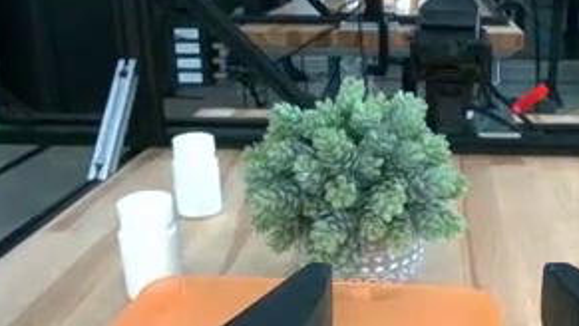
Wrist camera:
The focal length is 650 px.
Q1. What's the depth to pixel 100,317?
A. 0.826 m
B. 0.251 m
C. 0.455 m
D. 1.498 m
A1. C

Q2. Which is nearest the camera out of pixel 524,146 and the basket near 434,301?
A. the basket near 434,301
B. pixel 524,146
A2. A

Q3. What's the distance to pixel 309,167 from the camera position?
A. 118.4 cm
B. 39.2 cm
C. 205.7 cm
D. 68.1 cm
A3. B

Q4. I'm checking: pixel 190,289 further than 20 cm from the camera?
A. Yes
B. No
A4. A

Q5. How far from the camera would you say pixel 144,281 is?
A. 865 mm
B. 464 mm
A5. B

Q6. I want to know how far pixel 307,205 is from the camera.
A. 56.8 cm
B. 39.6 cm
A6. B

